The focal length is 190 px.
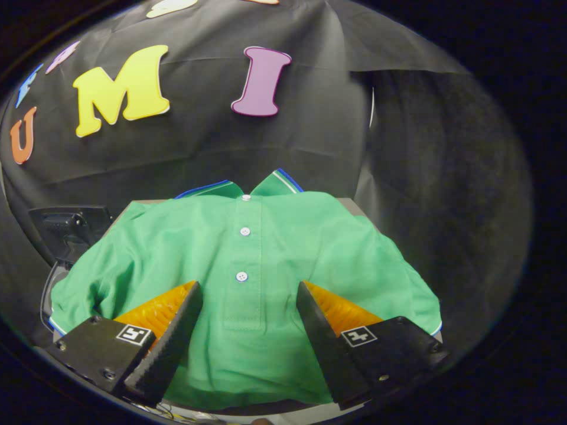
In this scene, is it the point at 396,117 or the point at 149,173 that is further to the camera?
the point at 149,173

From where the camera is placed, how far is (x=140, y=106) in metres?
0.354

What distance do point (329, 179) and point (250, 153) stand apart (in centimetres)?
27.3

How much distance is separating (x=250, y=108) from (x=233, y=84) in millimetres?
104

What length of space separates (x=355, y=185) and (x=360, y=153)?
0.416 feet

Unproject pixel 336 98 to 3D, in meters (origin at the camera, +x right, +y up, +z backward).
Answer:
(0.180, 0.395, -0.460)

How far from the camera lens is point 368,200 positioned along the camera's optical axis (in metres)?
0.577

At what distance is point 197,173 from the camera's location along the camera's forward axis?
0.567m

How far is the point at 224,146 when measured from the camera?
541 millimetres

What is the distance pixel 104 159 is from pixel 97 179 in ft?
0.336

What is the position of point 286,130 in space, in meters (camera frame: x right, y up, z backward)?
(0.017, 0.289, -0.539)

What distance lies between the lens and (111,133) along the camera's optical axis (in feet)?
1.187

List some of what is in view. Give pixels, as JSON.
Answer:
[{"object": "table", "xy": [355, 206]}, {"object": "green shirt", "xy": [248, 260]}]

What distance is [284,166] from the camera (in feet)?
1.995

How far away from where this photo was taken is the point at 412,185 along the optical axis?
0.414 metres

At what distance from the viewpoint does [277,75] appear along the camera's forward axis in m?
0.420

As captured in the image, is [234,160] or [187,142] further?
[234,160]
